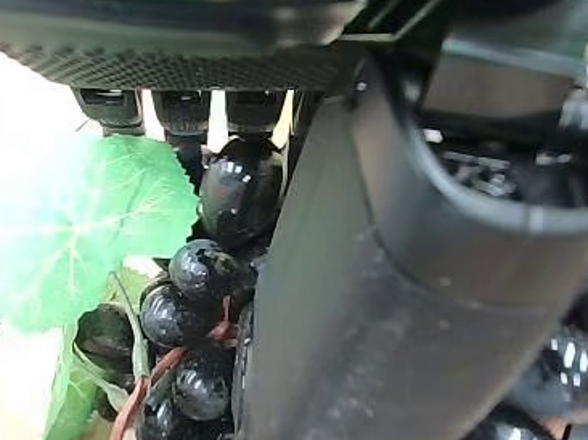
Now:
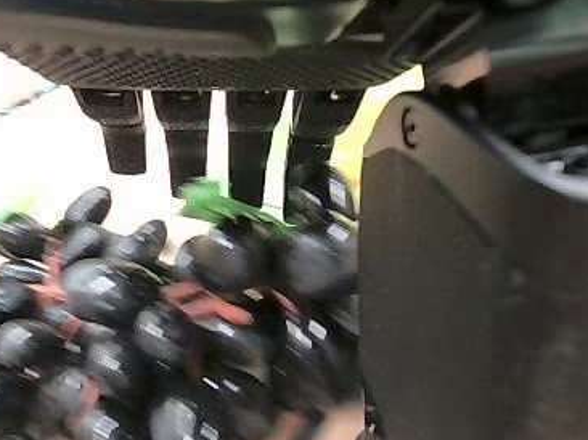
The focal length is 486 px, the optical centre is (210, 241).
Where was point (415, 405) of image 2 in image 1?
on the gripper
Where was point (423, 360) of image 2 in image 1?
on the gripper
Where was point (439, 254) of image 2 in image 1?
on the gripper
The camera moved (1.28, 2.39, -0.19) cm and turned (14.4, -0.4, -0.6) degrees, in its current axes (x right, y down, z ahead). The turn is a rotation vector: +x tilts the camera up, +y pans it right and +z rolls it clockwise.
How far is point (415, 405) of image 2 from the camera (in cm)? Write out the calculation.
Match in image 1: it moves with the camera, so can't triangulate
Depth ~ 7.3 cm
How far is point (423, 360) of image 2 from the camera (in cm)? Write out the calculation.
Match in image 1: it moves with the camera, so can't triangulate
Depth ~ 6.8 cm
